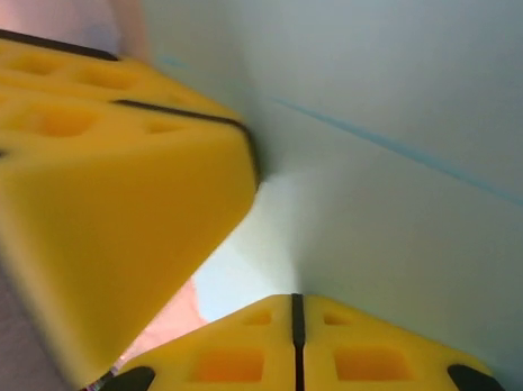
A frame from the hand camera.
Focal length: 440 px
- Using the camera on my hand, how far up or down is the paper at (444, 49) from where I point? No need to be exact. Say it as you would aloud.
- Six centimetres up.
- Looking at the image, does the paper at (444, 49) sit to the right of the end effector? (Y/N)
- Y.
